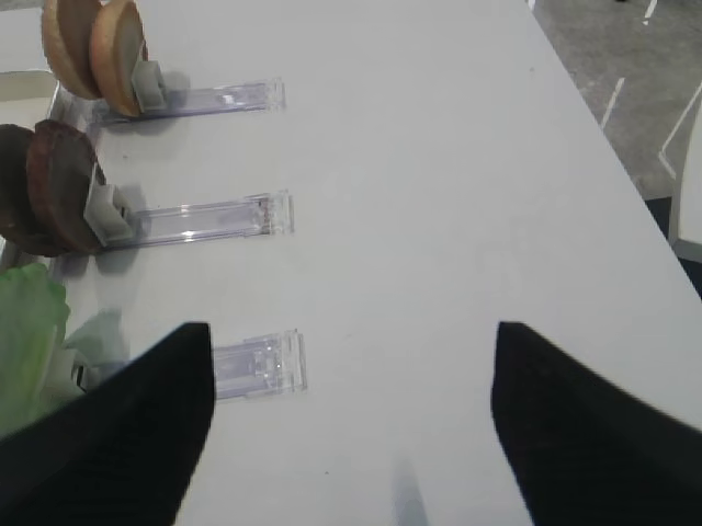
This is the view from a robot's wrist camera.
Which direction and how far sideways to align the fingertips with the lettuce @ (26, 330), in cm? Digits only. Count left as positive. +17.4
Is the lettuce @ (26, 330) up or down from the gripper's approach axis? down
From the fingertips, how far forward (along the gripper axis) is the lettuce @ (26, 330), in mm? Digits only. 148
